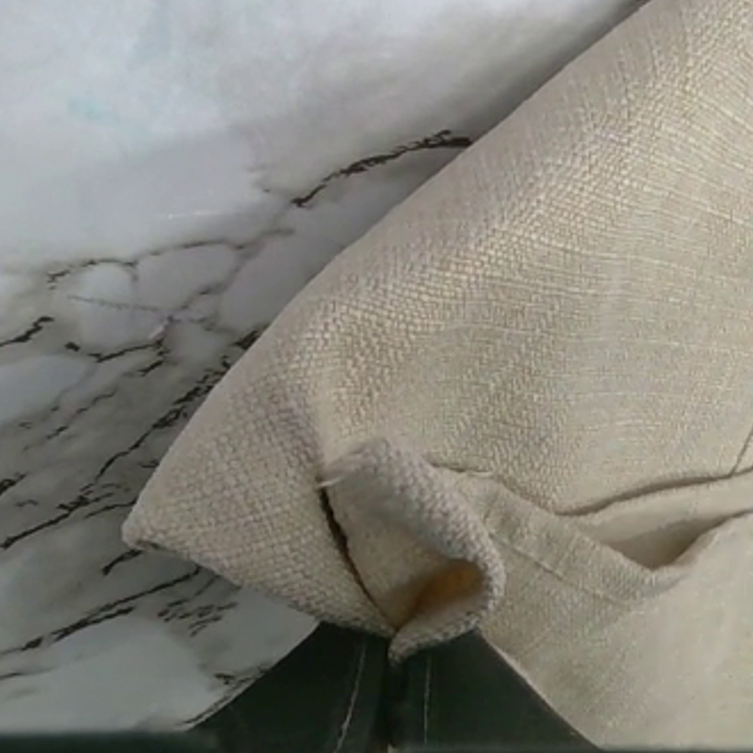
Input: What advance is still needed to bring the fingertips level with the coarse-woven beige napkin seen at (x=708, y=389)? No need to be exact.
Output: Roughly 0.05 meters.
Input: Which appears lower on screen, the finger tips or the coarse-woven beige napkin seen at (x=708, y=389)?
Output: The finger tips.
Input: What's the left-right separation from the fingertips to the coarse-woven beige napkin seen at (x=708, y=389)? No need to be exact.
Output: Right by 0.06 meters.
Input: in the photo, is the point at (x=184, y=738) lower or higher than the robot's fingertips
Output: Lower.
